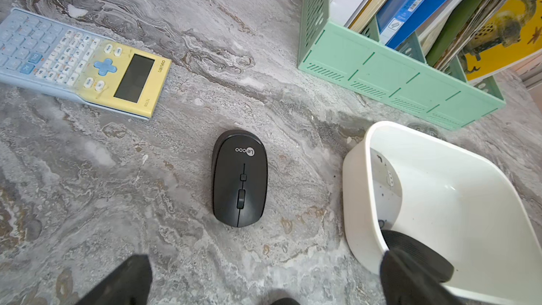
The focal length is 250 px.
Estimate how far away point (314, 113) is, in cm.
35.2
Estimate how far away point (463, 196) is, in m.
0.370
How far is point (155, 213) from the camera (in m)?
0.227
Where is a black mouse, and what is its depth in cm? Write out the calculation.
Location: (238, 166)
Edges: (212, 178), (267, 178)
Apparent size = 267 − 212 = 55 px
Actual size ≈ 5.4 cm
Depth = focal length × actual size / apparent size = 250 × 5.4 / 55 = 24.5 cm
